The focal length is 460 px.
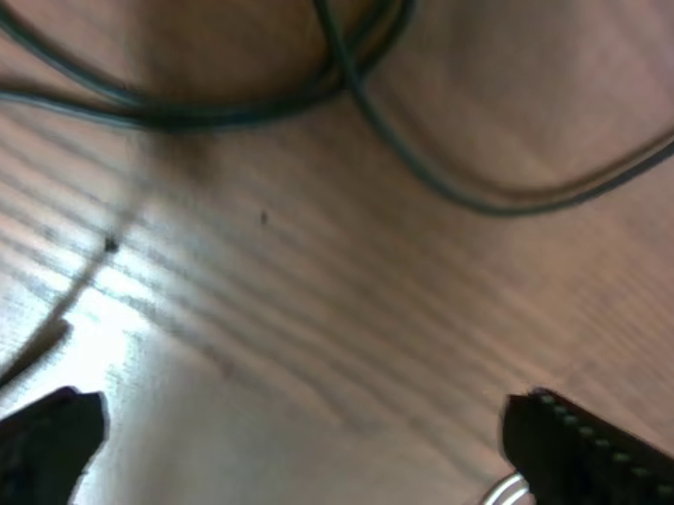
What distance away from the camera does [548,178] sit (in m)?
0.192

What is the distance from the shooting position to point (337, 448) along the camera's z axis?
210 millimetres

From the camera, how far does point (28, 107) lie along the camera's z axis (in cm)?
13.5

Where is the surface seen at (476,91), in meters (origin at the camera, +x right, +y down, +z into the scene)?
(0.051, -0.059, 0.172)

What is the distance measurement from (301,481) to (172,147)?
0.523 ft

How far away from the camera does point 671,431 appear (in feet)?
0.867

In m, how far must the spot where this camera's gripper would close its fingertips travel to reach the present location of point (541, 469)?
0.049

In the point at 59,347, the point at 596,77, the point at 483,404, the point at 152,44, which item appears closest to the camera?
the point at 152,44

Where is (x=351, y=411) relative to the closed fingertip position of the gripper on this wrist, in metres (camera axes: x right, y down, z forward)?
(0.014, 0.038, 0.110)

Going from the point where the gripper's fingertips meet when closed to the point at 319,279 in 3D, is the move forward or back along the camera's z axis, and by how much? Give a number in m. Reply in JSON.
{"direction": "forward", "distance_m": 0.085}

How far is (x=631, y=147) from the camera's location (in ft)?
0.647

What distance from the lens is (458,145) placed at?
0.177 meters

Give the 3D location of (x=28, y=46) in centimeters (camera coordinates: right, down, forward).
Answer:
(-9.3, -6.2, 13.0)

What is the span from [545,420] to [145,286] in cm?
13.3

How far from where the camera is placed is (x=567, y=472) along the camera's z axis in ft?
0.279

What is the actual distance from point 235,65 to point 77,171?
2.47 inches

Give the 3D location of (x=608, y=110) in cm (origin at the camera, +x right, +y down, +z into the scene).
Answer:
(10.8, -5.7, 18.8)

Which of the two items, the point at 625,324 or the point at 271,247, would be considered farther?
the point at 625,324

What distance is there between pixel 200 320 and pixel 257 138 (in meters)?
0.072

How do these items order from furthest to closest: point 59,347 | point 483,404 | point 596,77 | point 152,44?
point 483,404, point 596,77, point 59,347, point 152,44

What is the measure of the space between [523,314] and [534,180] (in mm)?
62

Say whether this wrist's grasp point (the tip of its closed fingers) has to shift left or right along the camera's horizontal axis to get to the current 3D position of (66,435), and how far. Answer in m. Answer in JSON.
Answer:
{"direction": "left", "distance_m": 0.046}

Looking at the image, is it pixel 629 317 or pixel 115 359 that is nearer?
pixel 115 359

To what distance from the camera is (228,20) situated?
0.468 ft

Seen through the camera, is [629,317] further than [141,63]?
Yes

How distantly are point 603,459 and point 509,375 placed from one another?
15.4cm

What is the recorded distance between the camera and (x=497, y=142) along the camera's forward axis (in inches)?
7.11
